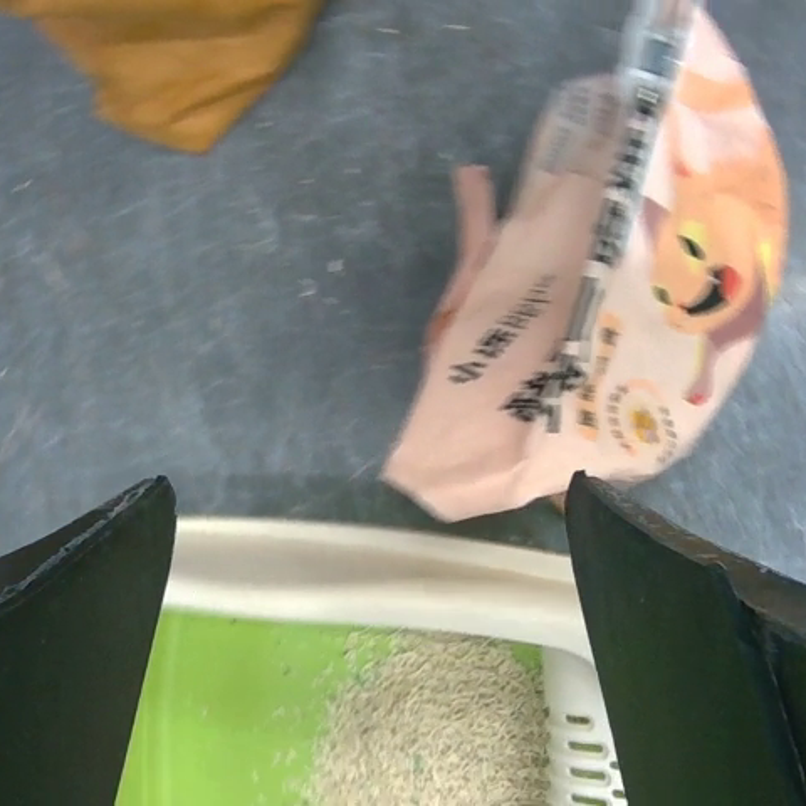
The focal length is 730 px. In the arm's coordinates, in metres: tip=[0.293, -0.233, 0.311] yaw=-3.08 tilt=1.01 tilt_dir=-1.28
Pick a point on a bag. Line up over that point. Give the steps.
Bag: pixel (489, 454)
Spot straight below the gripper: (486, 484)
Offset right in the image ≈ 0.001 m
Offset up in the image ≈ 0.011 m
Image right, in the arm's axes = (cos(yaw), sin(yaw)) = (cos(-3.08), sin(-3.08)) = (-0.998, -0.062)
Image up, in the arm's axes = (-sin(yaw), cos(yaw)) = (0.062, -0.998)
Move = offset right × image right + offset up × image up = 0.001 × (-0.998, -0.062) + 0.011 × (0.062, -0.998) = (0.000, -0.011) m
New position = tip + move = (0.293, -0.233) + (0.000, -0.011) = (0.293, -0.244) m
Distance to move = √(0.000² + (-0.011)²) = 0.011 m
Lined up before moving (within 0.02 m)? 0.011 < 0.02, so yes
